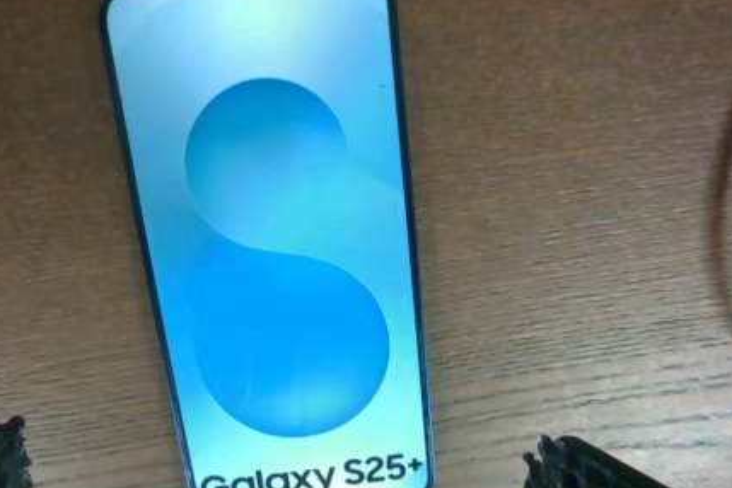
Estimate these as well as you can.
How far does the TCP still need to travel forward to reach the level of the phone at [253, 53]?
Roughly 0.084 metres.
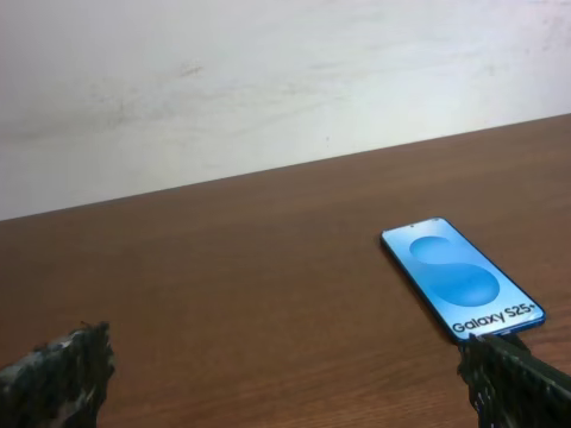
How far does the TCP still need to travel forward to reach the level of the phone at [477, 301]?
Roughly 0.181 metres.
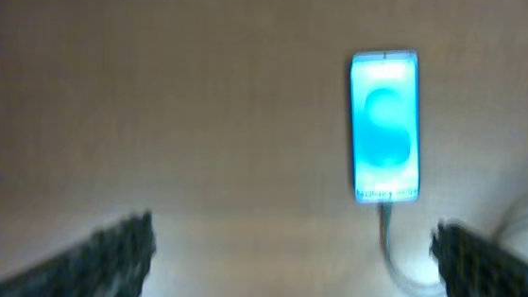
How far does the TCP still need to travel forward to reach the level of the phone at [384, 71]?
Roughly 0.263 metres.
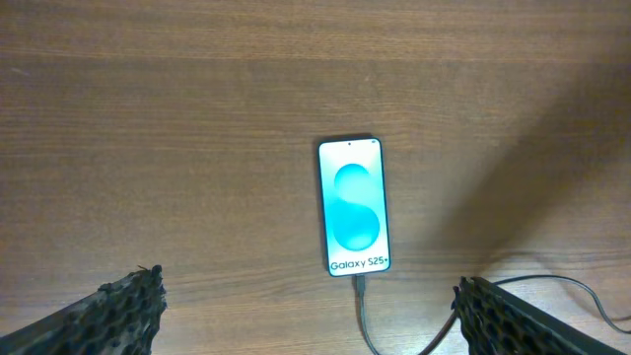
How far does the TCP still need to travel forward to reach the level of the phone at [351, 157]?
Roughly 0.275 metres.
